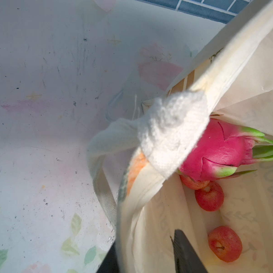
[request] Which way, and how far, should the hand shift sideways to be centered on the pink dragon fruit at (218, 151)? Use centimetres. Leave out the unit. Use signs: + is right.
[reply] 7.2
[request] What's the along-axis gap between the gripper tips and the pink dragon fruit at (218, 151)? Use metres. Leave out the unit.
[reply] 0.087
